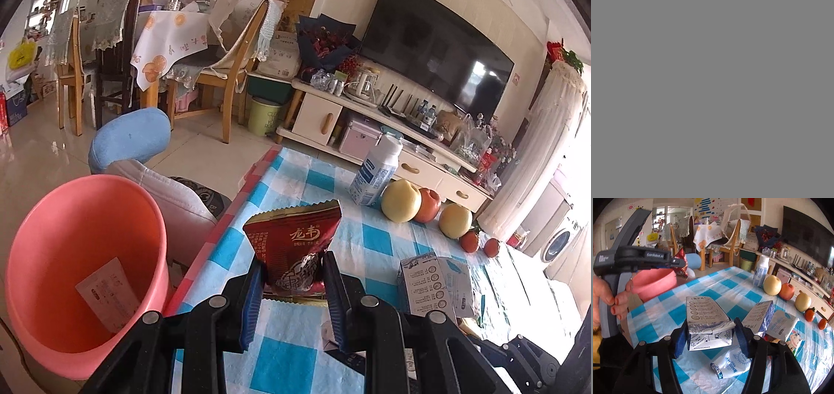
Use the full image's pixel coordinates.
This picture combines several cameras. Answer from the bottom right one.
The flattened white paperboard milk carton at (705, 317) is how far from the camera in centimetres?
12.0

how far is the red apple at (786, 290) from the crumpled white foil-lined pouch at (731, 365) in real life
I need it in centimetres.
33.9

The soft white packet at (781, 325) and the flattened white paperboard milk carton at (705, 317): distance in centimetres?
18.7

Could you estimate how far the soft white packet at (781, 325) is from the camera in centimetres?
16.9

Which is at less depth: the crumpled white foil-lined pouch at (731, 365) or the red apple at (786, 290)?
crumpled white foil-lined pouch

